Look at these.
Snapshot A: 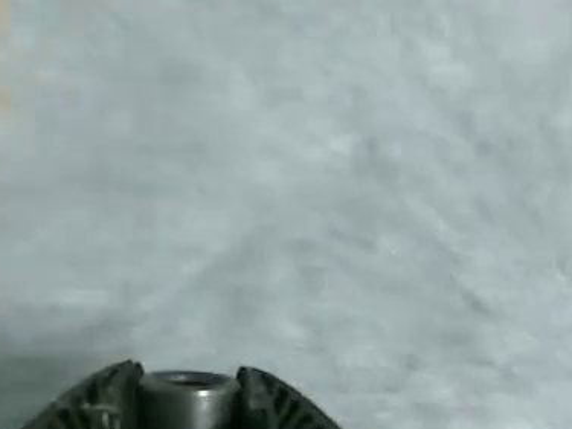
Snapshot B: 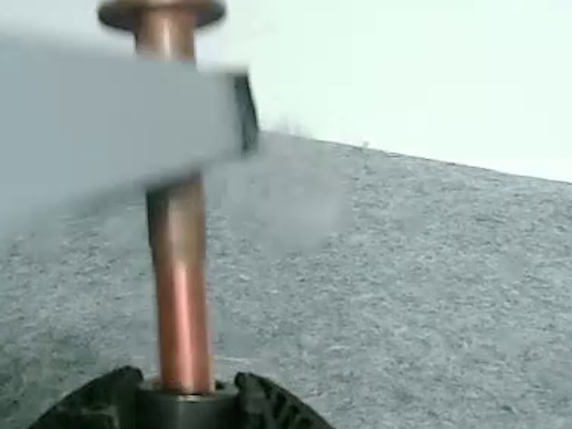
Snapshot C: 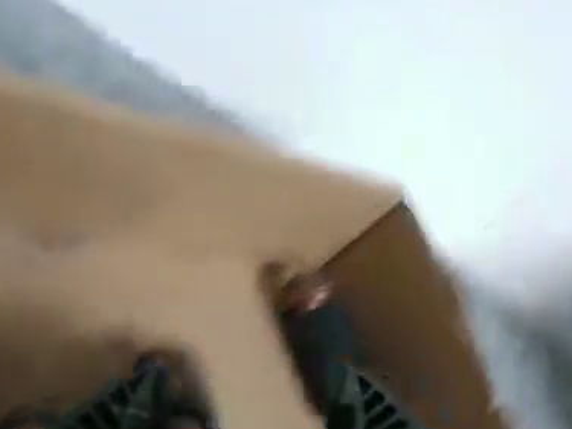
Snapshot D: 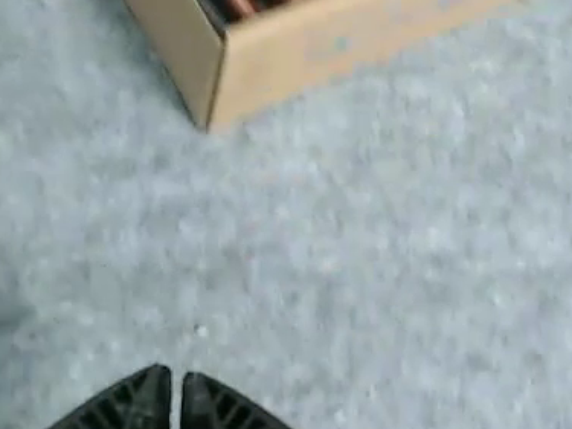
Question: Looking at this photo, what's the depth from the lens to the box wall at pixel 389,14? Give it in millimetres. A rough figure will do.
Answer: 243 millimetres

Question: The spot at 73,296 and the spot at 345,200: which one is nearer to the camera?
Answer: the spot at 73,296

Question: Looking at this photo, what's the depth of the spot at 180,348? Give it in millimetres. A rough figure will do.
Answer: 210 millimetres

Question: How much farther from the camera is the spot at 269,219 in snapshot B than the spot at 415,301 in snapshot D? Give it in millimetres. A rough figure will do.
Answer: 191 millimetres

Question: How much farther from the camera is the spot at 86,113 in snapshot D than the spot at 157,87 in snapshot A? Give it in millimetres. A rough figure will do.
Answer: 39 millimetres

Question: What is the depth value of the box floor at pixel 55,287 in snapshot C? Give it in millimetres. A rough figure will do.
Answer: 180 millimetres

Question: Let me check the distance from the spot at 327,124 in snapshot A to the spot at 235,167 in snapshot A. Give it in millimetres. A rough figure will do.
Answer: 28 millimetres

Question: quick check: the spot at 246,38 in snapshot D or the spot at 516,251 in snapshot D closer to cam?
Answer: the spot at 246,38 in snapshot D

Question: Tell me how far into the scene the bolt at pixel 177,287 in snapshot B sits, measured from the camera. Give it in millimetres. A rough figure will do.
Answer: 121 millimetres

